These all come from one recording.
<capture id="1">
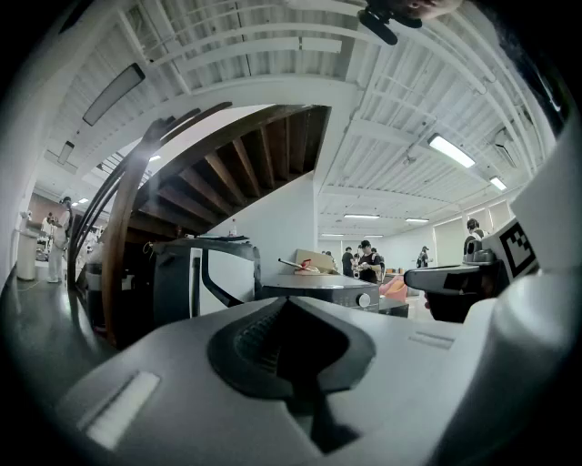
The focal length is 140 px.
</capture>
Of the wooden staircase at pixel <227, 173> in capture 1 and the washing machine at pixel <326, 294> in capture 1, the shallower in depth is the washing machine.
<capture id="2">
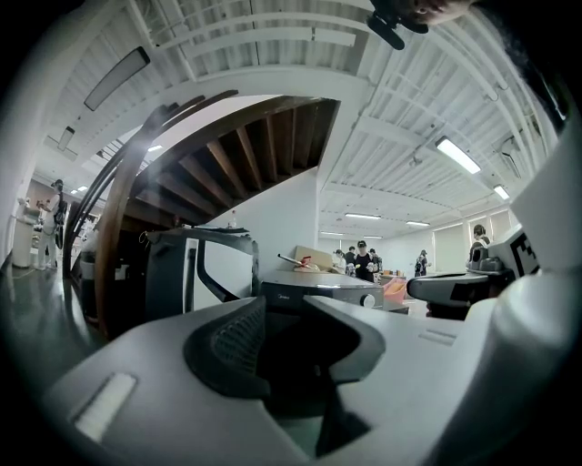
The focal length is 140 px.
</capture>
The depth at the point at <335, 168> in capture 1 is 2.25 m.
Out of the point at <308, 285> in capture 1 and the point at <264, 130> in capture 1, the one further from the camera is the point at <264, 130> in capture 1.
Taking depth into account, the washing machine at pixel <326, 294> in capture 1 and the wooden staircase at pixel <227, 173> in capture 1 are 1.54 m apart.
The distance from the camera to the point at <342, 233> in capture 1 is 5.04 m.
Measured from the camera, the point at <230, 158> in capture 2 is 1.35 m away.
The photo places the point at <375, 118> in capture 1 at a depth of 1.28 m.
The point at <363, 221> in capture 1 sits 4.71 m from the camera.
